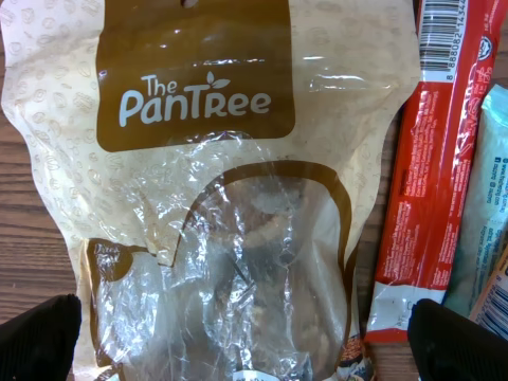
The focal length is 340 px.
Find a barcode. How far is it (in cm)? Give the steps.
Pixel: (451, 33)
Edge pixels: (419, 38), (461, 41)
Apparent size = √((461 - 419)² + (41 - 38)²) = 42 px
True size ≈ 1.5 cm
Distance from the camera = focal length · true size / apparent size = 340 · 1.5 / 42 = 12.1 cm
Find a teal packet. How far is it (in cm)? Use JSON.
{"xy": [500, 175], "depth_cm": 11.6}
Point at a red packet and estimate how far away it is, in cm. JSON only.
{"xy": [430, 170], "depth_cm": 12.9}
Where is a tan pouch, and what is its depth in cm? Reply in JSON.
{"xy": [198, 159], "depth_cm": 11.8}
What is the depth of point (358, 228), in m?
0.140
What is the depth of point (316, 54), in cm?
11.4
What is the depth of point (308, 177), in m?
0.118
